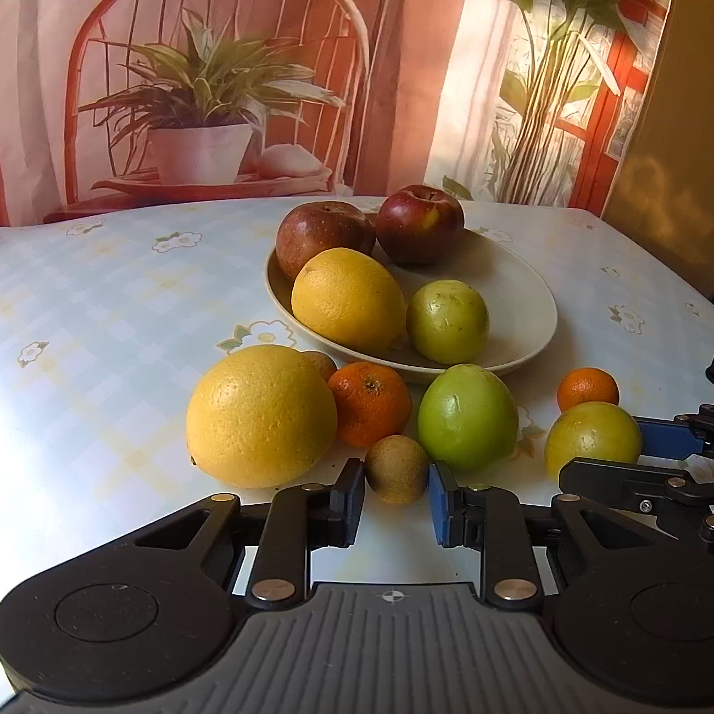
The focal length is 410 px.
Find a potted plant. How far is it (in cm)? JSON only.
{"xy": [199, 102], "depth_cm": 36.8}
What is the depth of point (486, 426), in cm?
14.5
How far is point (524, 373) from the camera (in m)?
0.237
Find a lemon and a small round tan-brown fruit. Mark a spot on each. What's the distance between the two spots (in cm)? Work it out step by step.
Lemon: at (263, 417), depth ≈ 12.8 cm
Small round tan-brown fruit: at (397, 462), depth ≈ 14.2 cm
Difference across the image ≈ 4.7 cm
Depth difference = 14.2 − 12.8 = 1.4 cm
Distance = √(difference across the image² + depth difference²) = √(4.7² + 1.4²) = 4.9 cm
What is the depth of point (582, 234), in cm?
45.2
